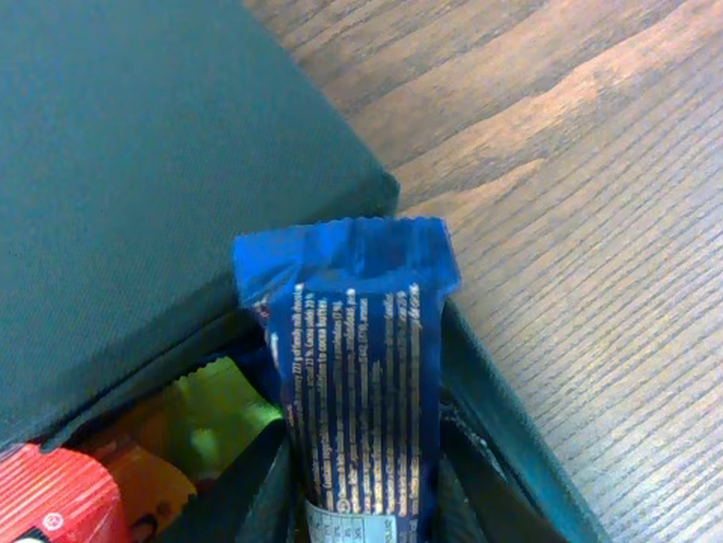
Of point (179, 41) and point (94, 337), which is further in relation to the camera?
point (179, 41)

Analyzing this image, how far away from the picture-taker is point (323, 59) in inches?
6.86

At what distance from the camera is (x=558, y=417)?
0.550 feet

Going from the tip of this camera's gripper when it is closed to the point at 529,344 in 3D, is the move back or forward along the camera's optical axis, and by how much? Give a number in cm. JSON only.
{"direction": "forward", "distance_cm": 7.4}

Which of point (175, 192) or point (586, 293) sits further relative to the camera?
point (586, 293)

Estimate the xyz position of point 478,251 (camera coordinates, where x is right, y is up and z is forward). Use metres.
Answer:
(0.041, 0.007, 0.171)

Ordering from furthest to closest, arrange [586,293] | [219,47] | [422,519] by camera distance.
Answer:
1. [586,293]
2. [219,47]
3. [422,519]

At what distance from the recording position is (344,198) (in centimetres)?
8.9

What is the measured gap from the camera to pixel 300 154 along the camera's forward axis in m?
0.094

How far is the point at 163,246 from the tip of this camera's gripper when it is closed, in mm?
54

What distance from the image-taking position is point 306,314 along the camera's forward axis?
0.074 m

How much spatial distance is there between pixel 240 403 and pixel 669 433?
0.147m

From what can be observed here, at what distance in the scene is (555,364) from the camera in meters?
0.169

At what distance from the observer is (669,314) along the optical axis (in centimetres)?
17.1

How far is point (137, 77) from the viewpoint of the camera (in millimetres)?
113

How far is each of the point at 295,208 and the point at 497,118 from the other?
4.43 inches

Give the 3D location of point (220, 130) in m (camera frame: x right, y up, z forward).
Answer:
(-0.029, 0.029, 0.101)

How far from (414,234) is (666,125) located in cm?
14.7

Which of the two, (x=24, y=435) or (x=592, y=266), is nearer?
(x=24, y=435)

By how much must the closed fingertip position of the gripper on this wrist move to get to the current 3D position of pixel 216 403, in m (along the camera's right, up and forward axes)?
(-0.034, 0.002, 0.023)

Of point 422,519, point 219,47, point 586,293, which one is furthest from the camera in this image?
point 586,293

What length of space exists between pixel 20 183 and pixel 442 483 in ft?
0.361

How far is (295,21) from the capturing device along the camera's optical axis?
175 mm

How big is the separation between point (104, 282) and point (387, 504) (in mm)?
67

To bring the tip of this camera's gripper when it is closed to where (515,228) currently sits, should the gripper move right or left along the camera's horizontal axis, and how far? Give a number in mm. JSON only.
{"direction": "right", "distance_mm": 56}

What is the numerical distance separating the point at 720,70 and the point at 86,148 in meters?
0.211

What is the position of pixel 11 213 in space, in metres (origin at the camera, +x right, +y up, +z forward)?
(-0.077, 0.013, 0.107)
